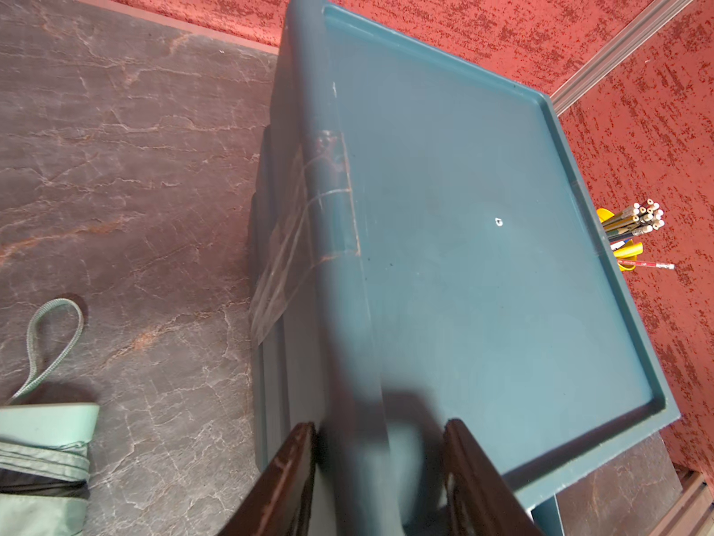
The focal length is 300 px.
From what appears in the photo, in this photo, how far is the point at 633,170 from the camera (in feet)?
1.81

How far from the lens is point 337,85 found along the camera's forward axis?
0.13 m

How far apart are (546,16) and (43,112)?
2.251 feet

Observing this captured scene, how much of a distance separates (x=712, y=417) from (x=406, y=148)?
739 mm

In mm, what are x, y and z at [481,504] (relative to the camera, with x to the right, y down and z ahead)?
(27, 47, 63)

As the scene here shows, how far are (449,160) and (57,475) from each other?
28.8 cm

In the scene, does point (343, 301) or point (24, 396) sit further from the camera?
point (24, 396)

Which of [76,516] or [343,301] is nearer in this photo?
[343,301]

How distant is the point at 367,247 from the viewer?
0.11 m

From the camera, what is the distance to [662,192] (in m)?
0.52

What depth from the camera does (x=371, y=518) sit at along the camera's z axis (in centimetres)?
7.4

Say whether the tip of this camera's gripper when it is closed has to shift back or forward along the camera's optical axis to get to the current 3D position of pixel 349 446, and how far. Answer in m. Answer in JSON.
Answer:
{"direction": "back", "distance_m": 0.017}

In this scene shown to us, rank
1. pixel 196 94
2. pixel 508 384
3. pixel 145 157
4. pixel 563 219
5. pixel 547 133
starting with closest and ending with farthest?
1. pixel 508 384
2. pixel 563 219
3. pixel 547 133
4. pixel 145 157
5. pixel 196 94

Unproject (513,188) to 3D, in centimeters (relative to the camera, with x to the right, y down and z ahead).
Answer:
(8.8, -4.2, 16.2)

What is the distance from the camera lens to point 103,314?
0.26 meters

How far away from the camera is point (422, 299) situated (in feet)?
0.38

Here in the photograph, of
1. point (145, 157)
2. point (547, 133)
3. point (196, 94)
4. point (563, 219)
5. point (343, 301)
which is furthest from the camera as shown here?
point (196, 94)

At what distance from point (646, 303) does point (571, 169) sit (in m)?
0.57

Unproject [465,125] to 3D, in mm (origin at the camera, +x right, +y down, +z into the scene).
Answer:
(61, -74, 162)

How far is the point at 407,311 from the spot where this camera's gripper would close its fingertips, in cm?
3.9

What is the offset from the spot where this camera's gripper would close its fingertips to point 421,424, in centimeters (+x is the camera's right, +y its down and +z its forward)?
(1.4, -0.3, 0.0)

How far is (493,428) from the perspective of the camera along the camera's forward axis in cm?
10.7

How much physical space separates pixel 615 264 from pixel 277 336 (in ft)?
0.66

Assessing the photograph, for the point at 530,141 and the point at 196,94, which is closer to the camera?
the point at 530,141

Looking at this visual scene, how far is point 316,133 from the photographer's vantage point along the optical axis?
4.31 inches

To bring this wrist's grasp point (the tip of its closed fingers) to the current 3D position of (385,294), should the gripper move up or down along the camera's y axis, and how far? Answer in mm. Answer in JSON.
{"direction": "up", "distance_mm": 41}

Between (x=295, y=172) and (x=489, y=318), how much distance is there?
0.317ft
